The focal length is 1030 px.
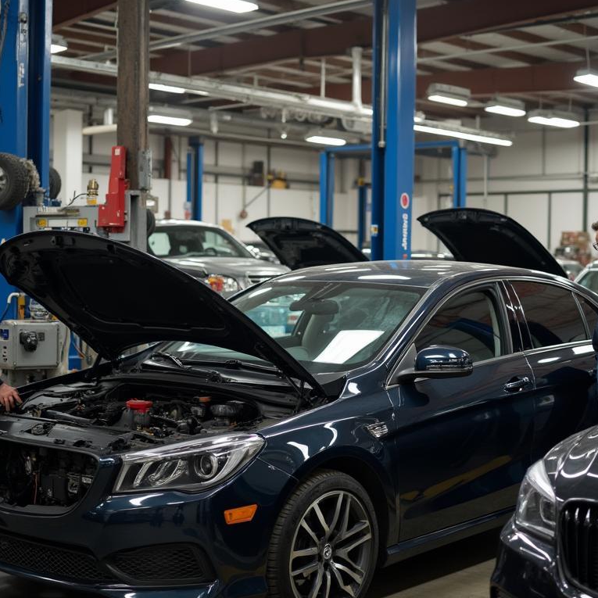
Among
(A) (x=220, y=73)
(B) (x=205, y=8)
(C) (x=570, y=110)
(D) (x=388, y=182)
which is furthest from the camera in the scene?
(C) (x=570, y=110)

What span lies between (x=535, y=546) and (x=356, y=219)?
34039 millimetres

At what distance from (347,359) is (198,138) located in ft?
81.6

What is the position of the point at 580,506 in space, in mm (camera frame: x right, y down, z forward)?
(800, 589, 2909)

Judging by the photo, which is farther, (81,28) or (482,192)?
(482,192)

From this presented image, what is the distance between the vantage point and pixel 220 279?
480 inches

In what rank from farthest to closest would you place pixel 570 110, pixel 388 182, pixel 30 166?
pixel 570 110
pixel 388 182
pixel 30 166

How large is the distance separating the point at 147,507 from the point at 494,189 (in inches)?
1241

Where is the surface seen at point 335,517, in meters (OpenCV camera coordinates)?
(0.15, 0.89, 4.19)

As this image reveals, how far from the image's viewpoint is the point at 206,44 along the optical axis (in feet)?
72.8

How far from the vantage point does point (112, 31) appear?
20495 mm

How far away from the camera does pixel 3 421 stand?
459 centimetres

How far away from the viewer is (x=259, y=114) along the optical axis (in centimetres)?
3054

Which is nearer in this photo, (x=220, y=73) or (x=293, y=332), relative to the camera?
(x=293, y=332)

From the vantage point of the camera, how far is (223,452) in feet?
12.9

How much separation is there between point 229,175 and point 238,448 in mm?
30130

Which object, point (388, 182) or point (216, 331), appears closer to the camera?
point (216, 331)

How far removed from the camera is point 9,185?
903 cm

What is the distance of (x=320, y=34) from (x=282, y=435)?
15856 mm

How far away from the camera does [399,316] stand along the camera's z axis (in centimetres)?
485

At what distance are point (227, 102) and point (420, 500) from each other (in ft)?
84.8

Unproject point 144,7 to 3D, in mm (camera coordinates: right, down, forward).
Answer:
(-1430, -2693, 9666)

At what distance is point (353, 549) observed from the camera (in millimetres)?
4330
